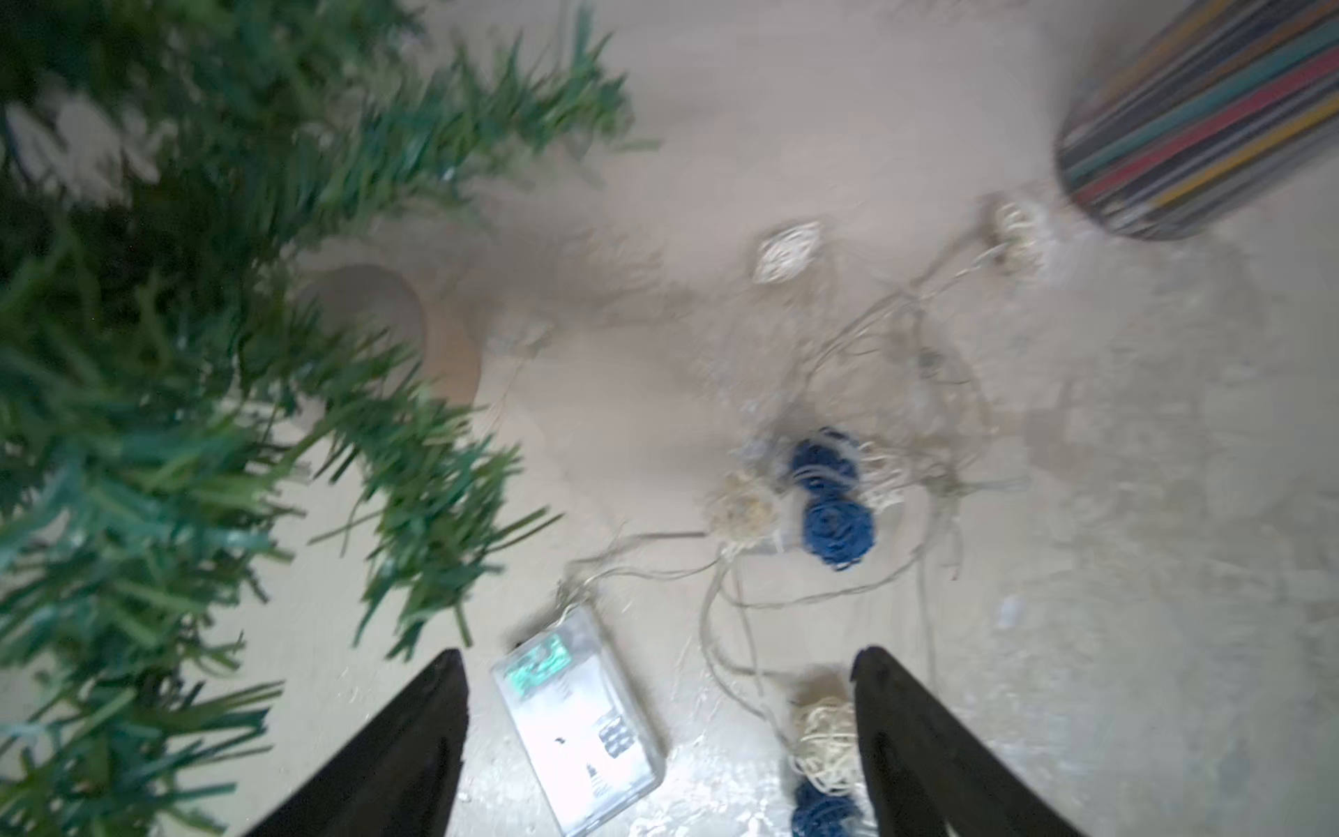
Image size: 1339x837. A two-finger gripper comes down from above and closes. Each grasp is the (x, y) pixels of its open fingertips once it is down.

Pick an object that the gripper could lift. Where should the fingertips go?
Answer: [[781, 442], [884, 552]]

